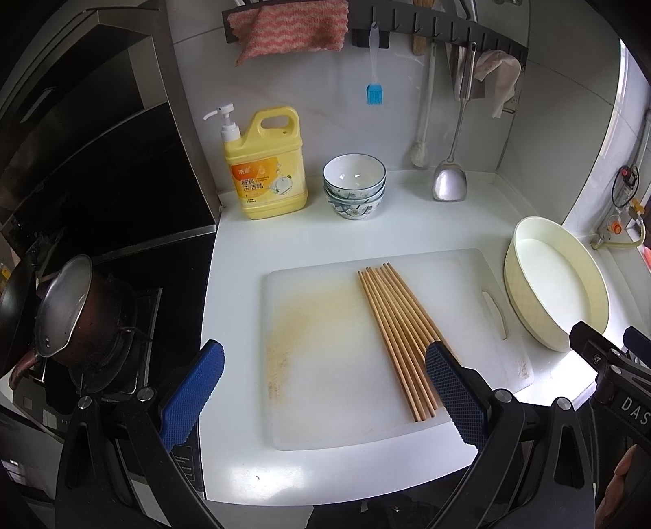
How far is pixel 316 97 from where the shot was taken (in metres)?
0.39

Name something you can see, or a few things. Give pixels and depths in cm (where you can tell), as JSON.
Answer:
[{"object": "yellow detergent jug", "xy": [267, 162], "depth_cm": 39.6}, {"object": "pot", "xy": [68, 309]}, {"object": "white cutting board", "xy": [325, 358], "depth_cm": 31.5}, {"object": "cream basin", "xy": [556, 285]}]

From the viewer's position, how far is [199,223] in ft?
1.58

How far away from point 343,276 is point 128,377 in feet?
1.35

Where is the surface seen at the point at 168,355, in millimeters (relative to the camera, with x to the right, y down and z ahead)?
(-258, 137, 333)

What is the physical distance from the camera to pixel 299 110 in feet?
1.32

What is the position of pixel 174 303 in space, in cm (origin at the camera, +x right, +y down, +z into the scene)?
(-27.4, 5.7, 39.2)

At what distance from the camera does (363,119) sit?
0.43 metres

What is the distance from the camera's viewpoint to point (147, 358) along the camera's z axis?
0.32 metres

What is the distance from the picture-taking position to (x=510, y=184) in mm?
513

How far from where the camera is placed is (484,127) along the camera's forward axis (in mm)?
446

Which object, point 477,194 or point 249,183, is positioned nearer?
point 249,183

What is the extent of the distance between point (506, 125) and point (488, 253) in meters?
0.37

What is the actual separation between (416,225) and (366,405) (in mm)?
352

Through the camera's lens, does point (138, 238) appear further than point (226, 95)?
Yes

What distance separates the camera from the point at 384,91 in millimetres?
386

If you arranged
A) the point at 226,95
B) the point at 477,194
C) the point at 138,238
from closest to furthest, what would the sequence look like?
the point at 226,95 → the point at 138,238 → the point at 477,194

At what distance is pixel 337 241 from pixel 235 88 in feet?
1.16
